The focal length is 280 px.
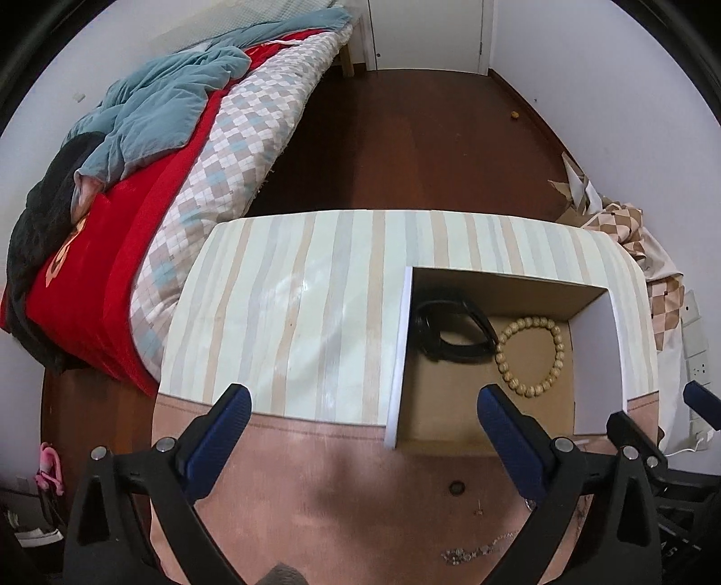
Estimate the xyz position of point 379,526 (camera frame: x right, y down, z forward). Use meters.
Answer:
(0.013, 0.179, 0.171)

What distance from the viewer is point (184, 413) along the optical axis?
8.70 inches

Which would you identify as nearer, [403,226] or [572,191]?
[403,226]

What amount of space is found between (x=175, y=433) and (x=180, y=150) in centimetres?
45.4

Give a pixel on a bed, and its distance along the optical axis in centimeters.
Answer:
(184, 152), 35.3 centimeters

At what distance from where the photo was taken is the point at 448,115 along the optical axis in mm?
1120

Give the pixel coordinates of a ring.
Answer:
[456, 487]

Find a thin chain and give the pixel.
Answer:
[478,551]

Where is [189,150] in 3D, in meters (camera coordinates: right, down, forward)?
(-0.305, -0.273, 0.358)

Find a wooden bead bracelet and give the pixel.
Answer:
(532, 356)

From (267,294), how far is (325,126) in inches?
49.01

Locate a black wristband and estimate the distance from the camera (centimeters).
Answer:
[451, 331], 23.0 centimeters

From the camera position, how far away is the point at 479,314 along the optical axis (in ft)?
0.64

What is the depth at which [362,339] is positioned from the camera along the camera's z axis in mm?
238

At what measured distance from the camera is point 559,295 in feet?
0.59

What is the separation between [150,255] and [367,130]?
45.32 inches

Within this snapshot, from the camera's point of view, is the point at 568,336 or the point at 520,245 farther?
the point at 520,245

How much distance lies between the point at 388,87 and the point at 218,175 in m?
1.55

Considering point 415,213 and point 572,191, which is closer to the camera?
point 415,213

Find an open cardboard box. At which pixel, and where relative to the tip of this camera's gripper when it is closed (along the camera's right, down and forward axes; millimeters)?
(399, 356), offset (22, -4, 31)

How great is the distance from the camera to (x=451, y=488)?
178mm

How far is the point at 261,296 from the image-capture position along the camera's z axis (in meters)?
0.27

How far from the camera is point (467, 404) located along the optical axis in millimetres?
205
